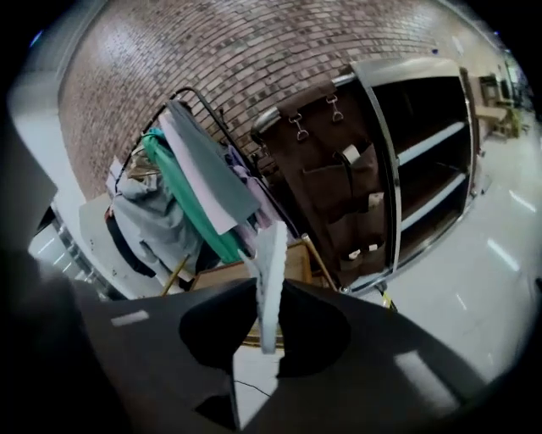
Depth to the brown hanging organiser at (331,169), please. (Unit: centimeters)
Approximately 27.7 cm.
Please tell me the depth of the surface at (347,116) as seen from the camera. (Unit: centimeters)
Approximately 24.9 cm.
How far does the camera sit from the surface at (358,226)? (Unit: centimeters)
Approximately 39.3 cm.
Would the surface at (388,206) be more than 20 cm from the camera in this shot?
Yes.
